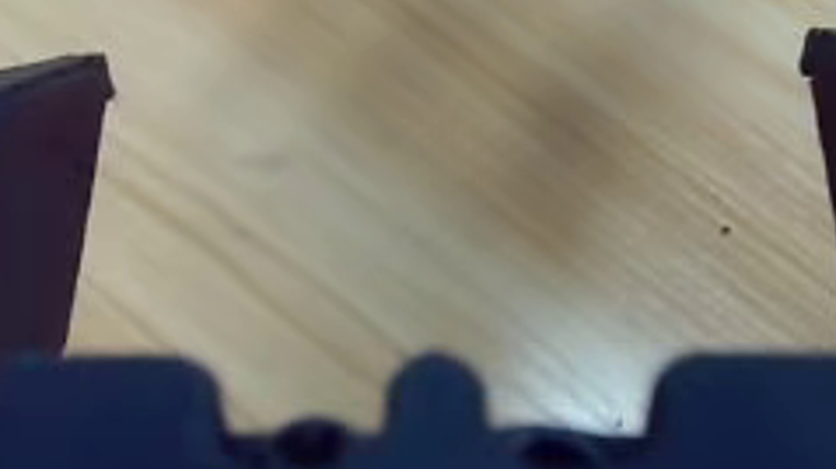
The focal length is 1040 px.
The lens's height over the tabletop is 278 mm.
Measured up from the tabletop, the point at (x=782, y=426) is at 221 mm.
